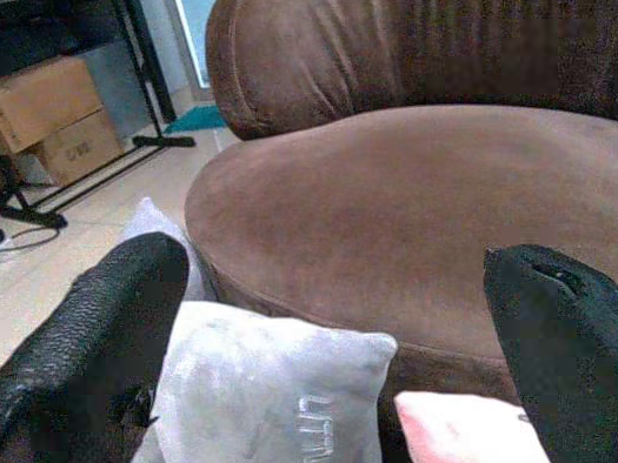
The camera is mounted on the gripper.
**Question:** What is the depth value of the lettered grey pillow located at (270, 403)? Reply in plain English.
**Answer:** The range from the camera to the lettered grey pillow located at (270, 403) is 34 cm.

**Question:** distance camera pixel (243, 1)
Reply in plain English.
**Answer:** Pixel (243, 1) has a depth from the camera of 74 cm.

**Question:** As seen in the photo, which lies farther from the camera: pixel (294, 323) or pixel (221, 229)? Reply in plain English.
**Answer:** When pixel (294, 323) and pixel (221, 229) are compared by camera distance, the farther is pixel (221, 229).

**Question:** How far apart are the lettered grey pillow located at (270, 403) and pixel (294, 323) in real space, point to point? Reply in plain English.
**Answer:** The direct distance between the lettered grey pillow located at (270, 403) and pixel (294, 323) works out to 6 cm.

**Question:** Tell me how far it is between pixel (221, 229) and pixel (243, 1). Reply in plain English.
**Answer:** The distance from pixel (221, 229) to pixel (243, 1) is 40 cm.

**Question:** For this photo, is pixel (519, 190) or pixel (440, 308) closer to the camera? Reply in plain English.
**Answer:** Of the two, pixel (519, 190) and pixel (440, 308), the one nearest the camera is pixel (440, 308).

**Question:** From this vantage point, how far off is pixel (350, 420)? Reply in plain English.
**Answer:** In camera coordinates, pixel (350, 420) has a depth of 33 cm.

